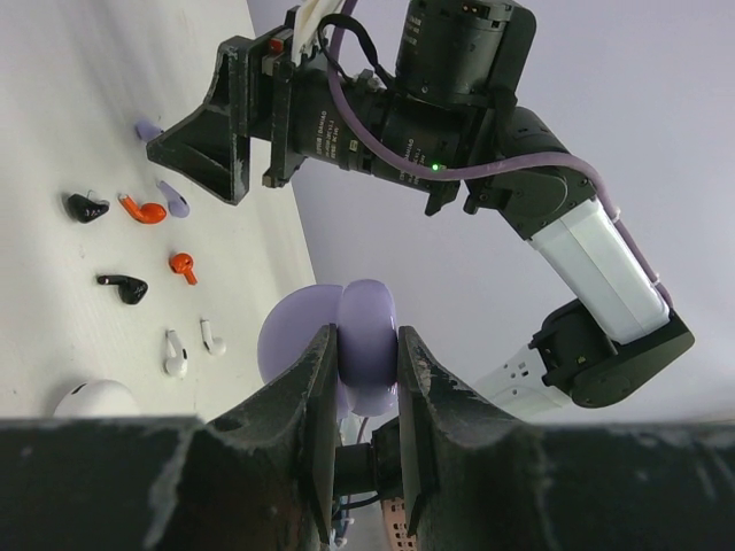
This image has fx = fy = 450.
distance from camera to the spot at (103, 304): 0.251 m
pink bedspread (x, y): Not visible
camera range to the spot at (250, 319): 0.463 m
